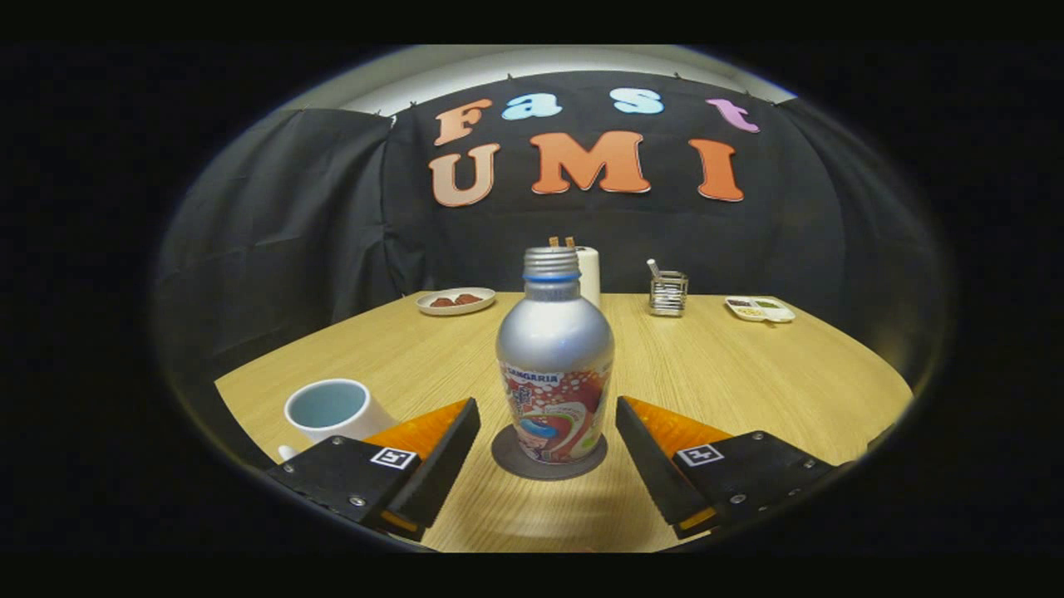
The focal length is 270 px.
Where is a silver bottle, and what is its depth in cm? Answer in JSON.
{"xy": [554, 358], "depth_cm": 14.2}
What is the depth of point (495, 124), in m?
0.72
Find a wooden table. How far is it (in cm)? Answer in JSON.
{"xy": [748, 374], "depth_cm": 30.1}
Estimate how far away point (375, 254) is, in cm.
89.9
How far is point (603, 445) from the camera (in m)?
0.21
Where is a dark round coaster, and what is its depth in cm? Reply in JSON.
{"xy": [511, 455], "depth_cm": 20.6}
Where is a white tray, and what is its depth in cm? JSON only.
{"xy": [761, 310], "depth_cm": 48.5}
